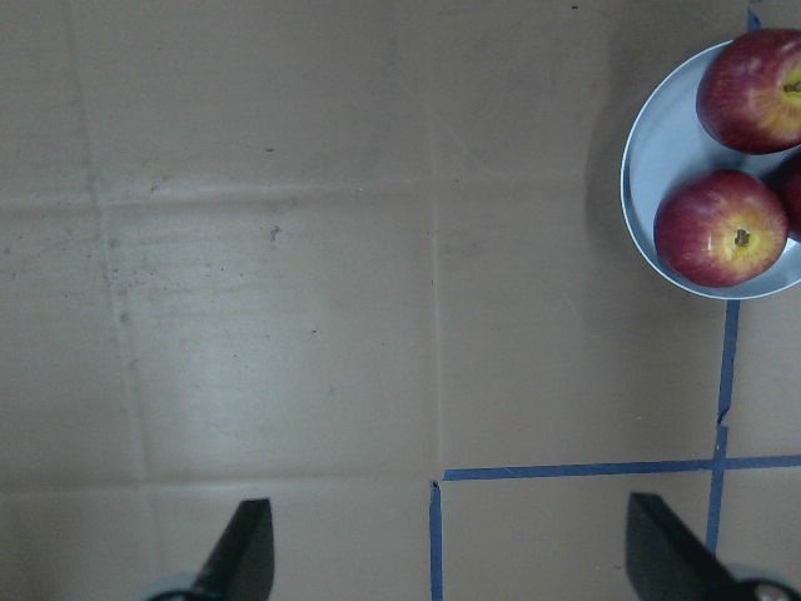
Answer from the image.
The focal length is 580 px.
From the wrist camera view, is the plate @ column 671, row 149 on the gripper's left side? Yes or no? no
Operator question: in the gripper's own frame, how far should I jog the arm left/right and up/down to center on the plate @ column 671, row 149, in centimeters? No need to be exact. The sideways and vertical offset from the gripper's axis to the plate @ column 671, row 149 is 18cm to the right and 14cm up.
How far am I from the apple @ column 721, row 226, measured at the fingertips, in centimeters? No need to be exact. Estimated at 30cm.
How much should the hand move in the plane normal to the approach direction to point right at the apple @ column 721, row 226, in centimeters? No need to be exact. Move the gripper 19cm to the right and 8cm up.
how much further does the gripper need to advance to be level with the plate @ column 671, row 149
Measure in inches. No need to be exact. About 11in along the axis.
